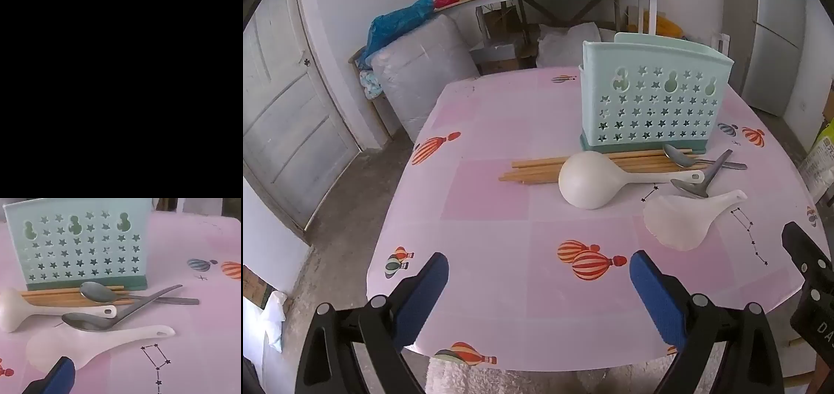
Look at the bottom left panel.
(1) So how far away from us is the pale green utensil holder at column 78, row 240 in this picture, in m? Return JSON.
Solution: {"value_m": 0.264}
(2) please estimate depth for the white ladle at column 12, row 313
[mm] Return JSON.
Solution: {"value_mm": 253}
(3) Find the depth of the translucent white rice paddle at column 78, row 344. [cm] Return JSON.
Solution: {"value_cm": 24.5}
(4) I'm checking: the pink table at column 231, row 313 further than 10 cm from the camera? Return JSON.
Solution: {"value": true}
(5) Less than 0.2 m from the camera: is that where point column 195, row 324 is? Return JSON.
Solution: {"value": false}
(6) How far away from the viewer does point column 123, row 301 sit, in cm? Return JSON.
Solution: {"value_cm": 29.3}
